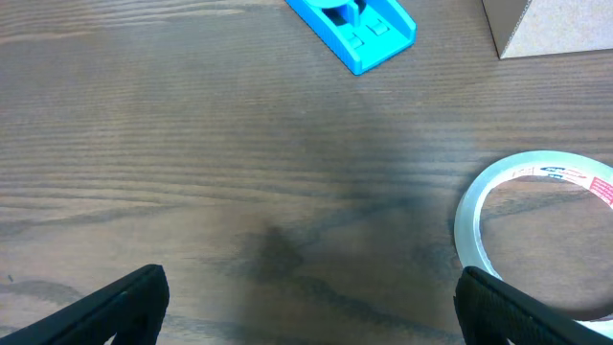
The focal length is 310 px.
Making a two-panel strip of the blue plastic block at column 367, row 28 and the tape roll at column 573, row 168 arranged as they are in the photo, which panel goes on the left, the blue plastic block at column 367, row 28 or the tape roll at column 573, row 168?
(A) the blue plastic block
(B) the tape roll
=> (A) the blue plastic block
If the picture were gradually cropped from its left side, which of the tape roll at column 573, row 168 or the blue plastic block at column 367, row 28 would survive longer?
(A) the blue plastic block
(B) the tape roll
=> (B) the tape roll
